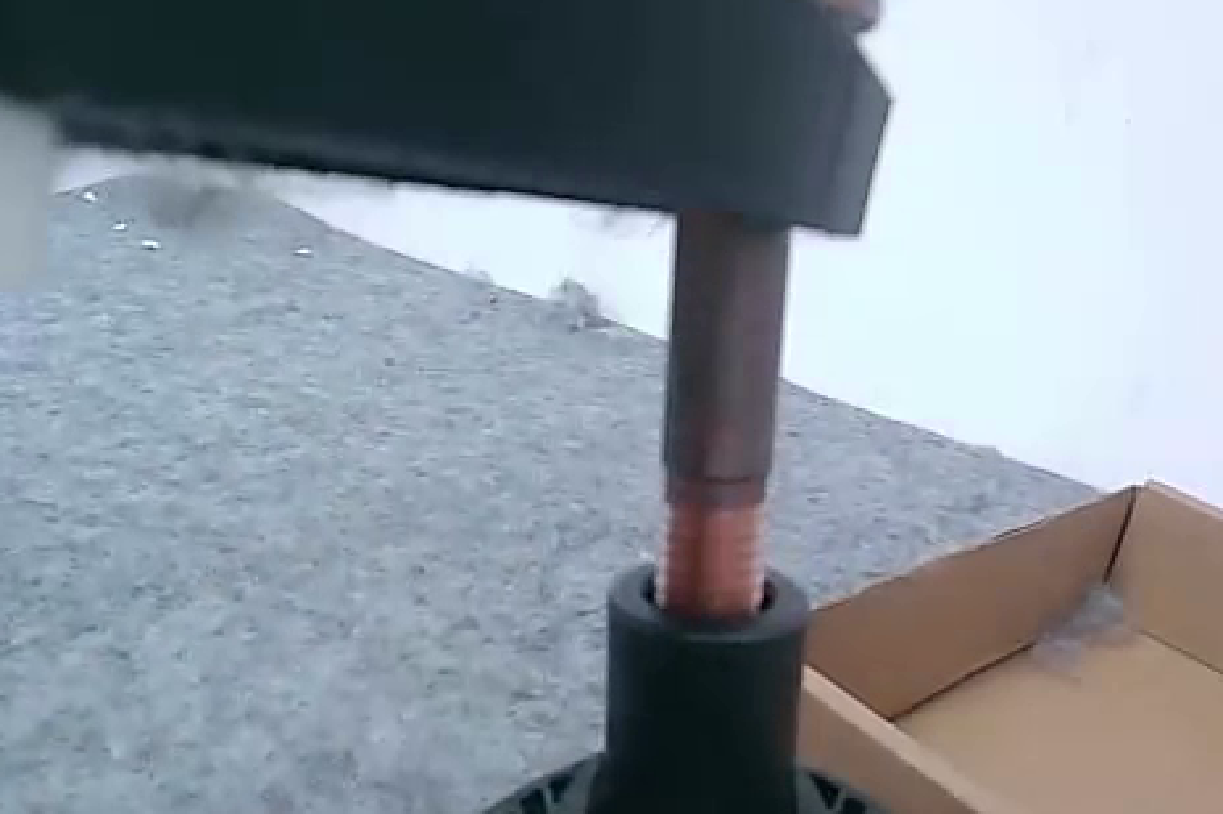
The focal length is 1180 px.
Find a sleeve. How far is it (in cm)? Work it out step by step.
Pixel: (705, 707)
Edges: (603, 753), (794, 778)
Apparent size = sqrt((794 - 603)**2 + (778 - 753)**2) = 193 px
Physical size ~ 1.8 cm
Distance from the camera = focal length * physical size / apparent size = 1180 * 1.8 / 193 = 11.0 cm
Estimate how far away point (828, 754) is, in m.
0.215
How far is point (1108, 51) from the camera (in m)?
0.422
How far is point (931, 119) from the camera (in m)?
0.464
